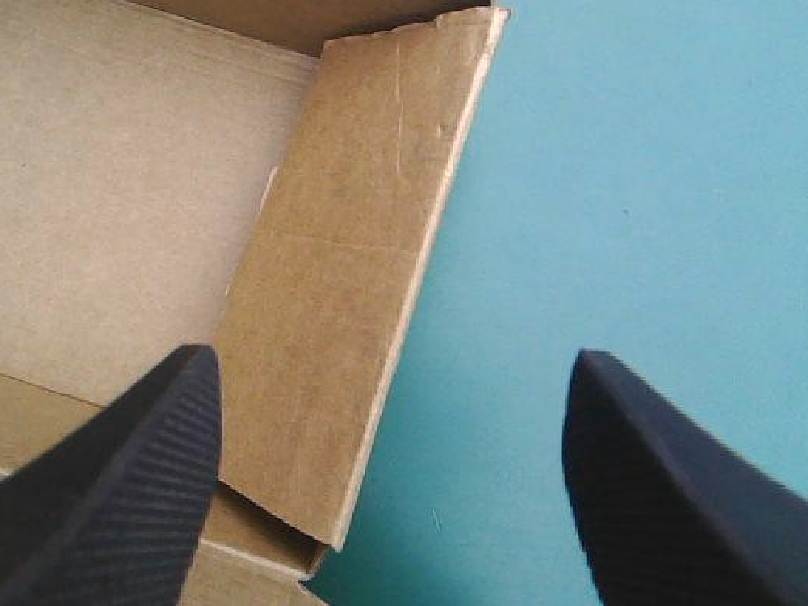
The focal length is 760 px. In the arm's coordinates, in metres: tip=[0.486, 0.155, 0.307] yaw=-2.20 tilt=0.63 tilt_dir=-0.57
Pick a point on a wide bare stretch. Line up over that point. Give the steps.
Wide bare stretch: pixel (680, 144)
Where the gripper would land: (403, 406)
Offset right in the picture: about 0.126 m
Offset up in the picture: about 0.119 m
Picture right, in the arm's axes = (cos(yaw), sin(yaw)) = (cos(-2.20), sin(-2.20)) = (-0.589, -0.808)
Picture up, in the arm's axes = (-sin(yaw), cos(yaw)) = (0.808, -0.589)
Move = offset right * picture right + offset up * picture up = 0.126 * (-0.589, -0.808) + 0.119 * (0.808, -0.589) = (0.022, -0.172) m
Target = tip + move = (0.486, 0.155) + (0.022, -0.172) = (0.508, -0.017) m
Distance to move = sqrt(0.022^2 + (-0.172)^2) = 0.173 m
Lined up already (within 0.02 m)? 0.173 >= 0.02, so no
